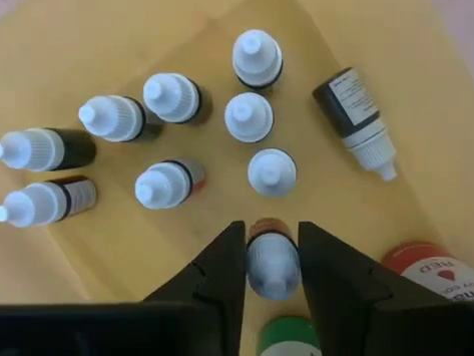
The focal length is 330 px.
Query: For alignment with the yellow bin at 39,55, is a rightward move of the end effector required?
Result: No
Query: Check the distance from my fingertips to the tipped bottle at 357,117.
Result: 0.06 m
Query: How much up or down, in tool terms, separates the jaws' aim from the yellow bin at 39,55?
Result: Up by 0.06 m
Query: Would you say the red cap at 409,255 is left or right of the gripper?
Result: Right
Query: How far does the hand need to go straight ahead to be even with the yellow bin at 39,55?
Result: 0.08 m
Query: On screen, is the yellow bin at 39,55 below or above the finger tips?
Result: Above
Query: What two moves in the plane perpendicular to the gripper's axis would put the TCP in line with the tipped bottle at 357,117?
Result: Right by 0.04 m, up by 0.03 m
